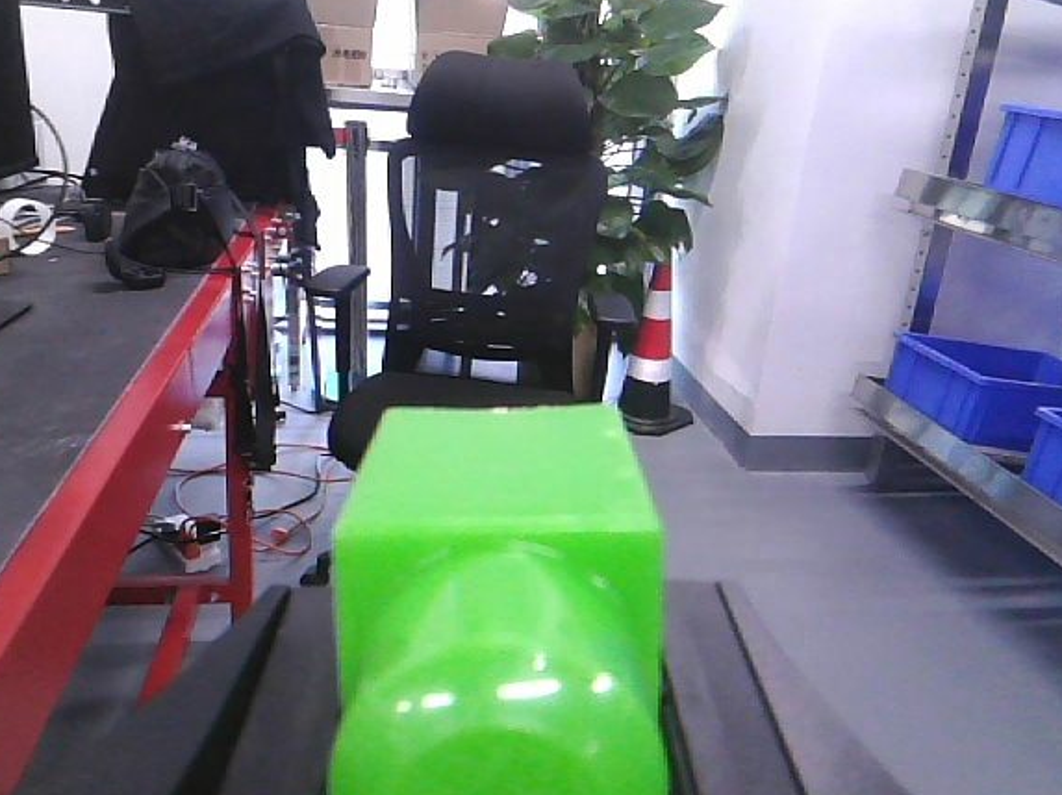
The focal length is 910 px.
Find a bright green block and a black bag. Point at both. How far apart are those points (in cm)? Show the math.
Bright green block: pixel (497, 534), depth ≈ 8.9 cm
Black bag: pixel (180, 210), depth ≈ 132.5 cm
Difference across the image ≈ 51.8 cm
Depth difference = 132.5 − 8.9 = 123.6 cm
Straight-line distance = √(difference across the image² + depth difference²) = √(51.8² + 123.6²) = 134.0 cm
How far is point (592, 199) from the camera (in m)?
1.908
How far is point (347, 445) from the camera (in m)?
1.675
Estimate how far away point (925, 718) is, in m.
1.648
